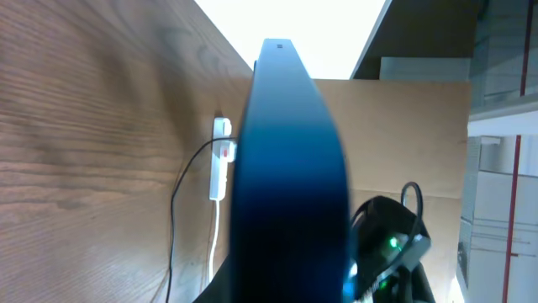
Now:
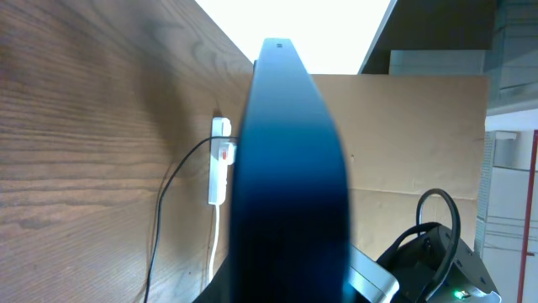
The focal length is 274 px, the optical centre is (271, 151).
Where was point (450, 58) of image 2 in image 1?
[437, 66]
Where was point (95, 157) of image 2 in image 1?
[115, 149]
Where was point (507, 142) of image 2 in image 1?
[491, 147]
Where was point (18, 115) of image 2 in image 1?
[58, 108]
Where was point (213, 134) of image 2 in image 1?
[215, 133]
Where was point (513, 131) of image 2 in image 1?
[497, 136]
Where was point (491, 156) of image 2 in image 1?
[477, 160]
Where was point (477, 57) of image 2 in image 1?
[463, 65]
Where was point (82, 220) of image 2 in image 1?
[104, 205]
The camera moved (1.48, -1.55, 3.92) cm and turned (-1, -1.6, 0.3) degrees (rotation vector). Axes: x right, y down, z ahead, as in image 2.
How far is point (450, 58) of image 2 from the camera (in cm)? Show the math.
Same point in image 1: (437, 66)
Lens distortion: small
Corrected for the turn = (437, 66) rotated by (1, 1.6, -0.3) degrees = (448, 58)
Disparity in x = 448 − 450 = -2 px, too small to triangulate
Depth ≈ 235.4 cm
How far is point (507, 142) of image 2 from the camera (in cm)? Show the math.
Same point in image 1: (491, 147)
Lens distortion: small
Corrected for the turn = (491, 147) rotated by (1, 1.6, -0.3) degrees = (504, 141)
Disparity in x = 504 − 507 = -3 px, too small to triangulate
Depth ≈ 245.0 cm
